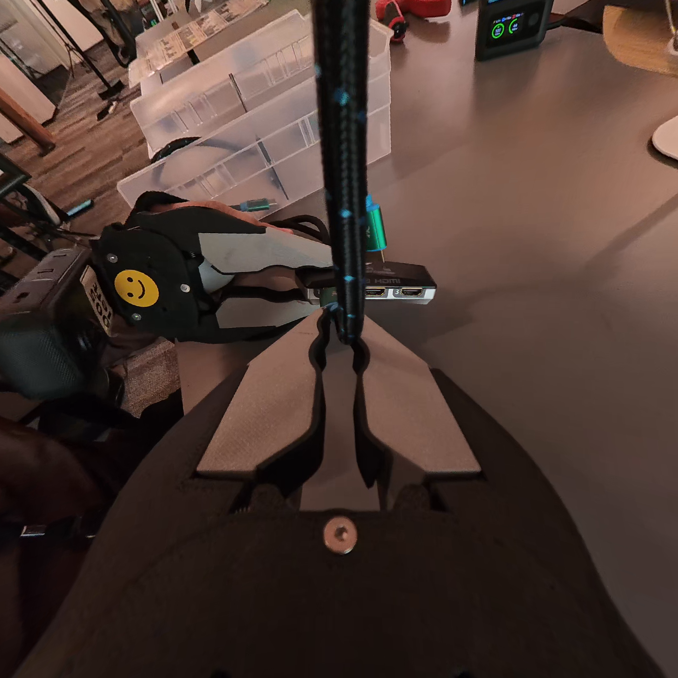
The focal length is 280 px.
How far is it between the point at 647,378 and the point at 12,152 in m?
6.62

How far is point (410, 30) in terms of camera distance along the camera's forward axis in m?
0.47

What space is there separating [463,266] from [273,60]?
1.288ft

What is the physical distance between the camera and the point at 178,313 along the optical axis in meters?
0.20

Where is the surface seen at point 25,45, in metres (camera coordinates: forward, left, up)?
(4.435, 4.886, 4.583)

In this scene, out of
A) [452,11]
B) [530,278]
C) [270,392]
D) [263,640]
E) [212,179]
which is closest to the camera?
[263,640]

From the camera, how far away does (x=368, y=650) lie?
38 mm

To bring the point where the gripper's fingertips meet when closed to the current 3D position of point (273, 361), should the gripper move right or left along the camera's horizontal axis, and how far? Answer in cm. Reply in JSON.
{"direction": "left", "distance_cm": 2.2}

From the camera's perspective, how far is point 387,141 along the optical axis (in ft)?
1.05

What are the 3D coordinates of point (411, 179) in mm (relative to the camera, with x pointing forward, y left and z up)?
(306, -78, 172)

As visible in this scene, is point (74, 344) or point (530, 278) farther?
point (530, 278)

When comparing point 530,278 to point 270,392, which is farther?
point 530,278

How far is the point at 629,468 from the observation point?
152mm

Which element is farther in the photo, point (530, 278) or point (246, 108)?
point (246, 108)

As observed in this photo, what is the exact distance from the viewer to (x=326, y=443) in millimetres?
203

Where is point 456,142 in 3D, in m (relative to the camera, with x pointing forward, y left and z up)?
(0.313, -0.129, 0.216)

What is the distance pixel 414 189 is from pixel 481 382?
0.21m

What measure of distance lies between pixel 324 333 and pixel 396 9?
624mm

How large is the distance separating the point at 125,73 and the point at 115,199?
3587mm

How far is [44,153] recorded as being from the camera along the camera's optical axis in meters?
3.56

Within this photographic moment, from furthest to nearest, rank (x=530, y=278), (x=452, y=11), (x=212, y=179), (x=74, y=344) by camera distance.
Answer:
(x=452, y=11), (x=212, y=179), (x=530, y=278), (x=74, y=344)

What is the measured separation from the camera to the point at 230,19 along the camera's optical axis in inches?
33.04

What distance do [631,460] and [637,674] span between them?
0.537 ft

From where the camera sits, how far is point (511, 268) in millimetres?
225

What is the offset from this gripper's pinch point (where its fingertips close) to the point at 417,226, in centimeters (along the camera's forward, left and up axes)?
(12.1, -7.6, 9.5)

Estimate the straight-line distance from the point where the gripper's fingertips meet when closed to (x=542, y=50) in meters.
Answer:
0.46

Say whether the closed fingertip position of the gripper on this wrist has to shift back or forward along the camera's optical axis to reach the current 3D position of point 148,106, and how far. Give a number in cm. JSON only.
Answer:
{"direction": "forward", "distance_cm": 22.7}
